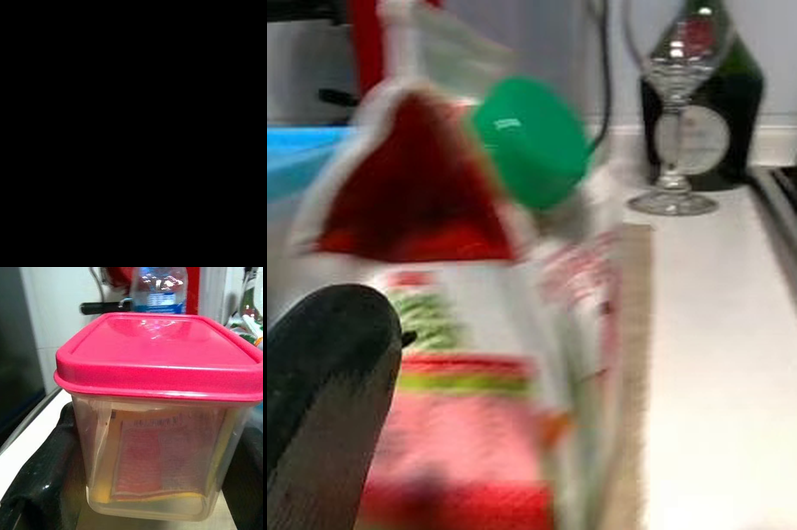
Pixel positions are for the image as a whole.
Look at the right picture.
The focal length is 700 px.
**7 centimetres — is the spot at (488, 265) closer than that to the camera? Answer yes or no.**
no

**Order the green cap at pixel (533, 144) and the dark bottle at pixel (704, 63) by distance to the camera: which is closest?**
green cap

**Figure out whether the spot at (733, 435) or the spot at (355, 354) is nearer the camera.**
spot at (355, 354)

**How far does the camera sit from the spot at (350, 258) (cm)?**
14.1

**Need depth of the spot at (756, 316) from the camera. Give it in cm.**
27.6

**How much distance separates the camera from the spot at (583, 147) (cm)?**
15.1

